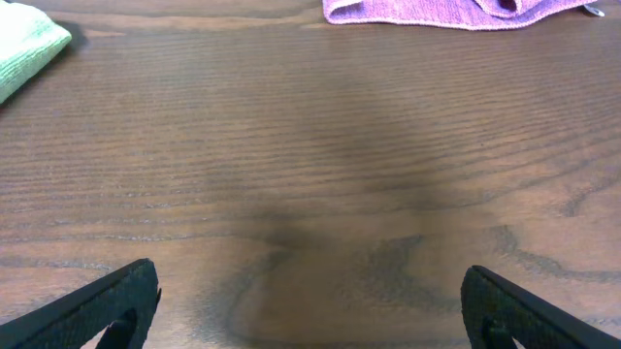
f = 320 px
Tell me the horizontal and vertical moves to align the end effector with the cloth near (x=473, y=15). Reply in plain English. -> Move the gripper 14.2 cm to the right and 8.4 cm up.
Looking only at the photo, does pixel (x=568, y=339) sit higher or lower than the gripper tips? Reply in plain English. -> Pixel (x=568, y=339) is lower in the photo.
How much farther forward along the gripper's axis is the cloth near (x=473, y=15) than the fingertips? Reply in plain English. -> 23.3 cm more.
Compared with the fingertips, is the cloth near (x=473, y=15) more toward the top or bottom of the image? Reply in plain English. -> The cloth near (x=473, y=15) is closer to the top edge than the fingertips.
